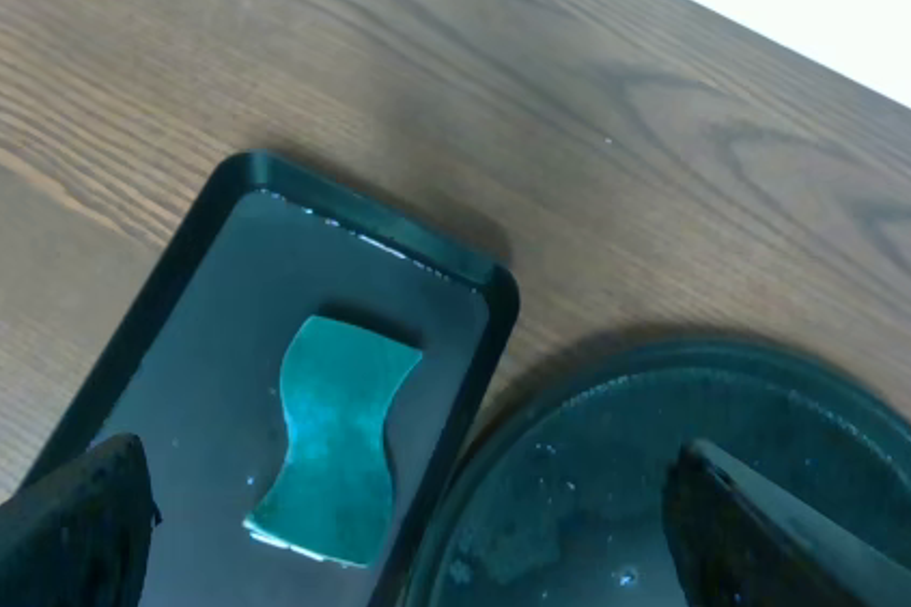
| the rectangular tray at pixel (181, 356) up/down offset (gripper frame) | down 16.8 cm |
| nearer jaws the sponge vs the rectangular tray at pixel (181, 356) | the sponge |
